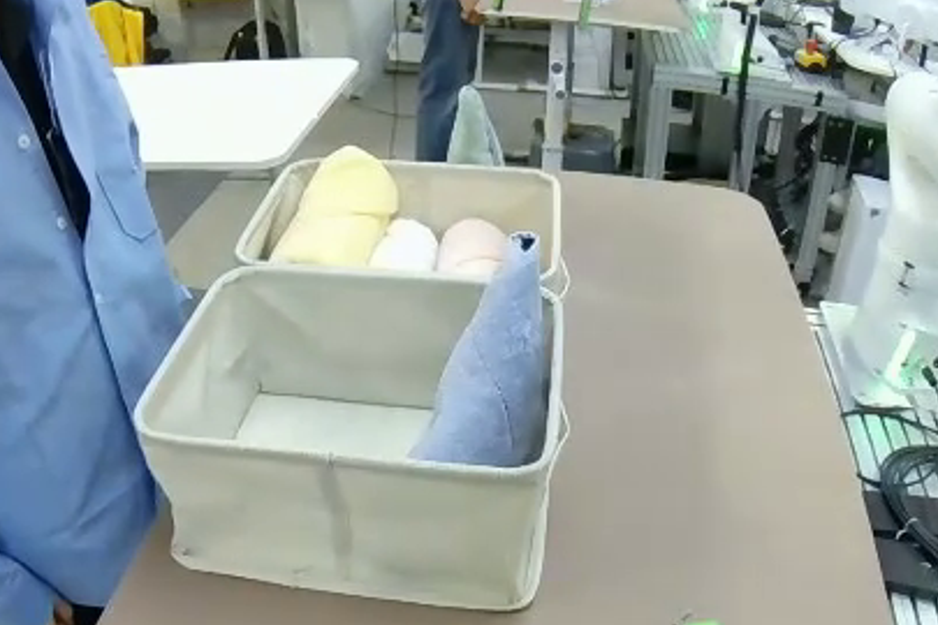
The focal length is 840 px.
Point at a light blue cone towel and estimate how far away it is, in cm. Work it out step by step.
Position in the image: (494, 371)
Edges: (460, 341), (548, 376)
Size in pixels = sqrt((548 - 460)^2 + (376 - 341)^2) = 95 px
Physical size: about 7.1 cm
Depth = focal length * physical size / size in pixels = 840 * 7.1 / 95 = 62.8 cm
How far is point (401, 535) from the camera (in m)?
0.554
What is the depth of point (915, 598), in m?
0.714
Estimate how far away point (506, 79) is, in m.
4.369
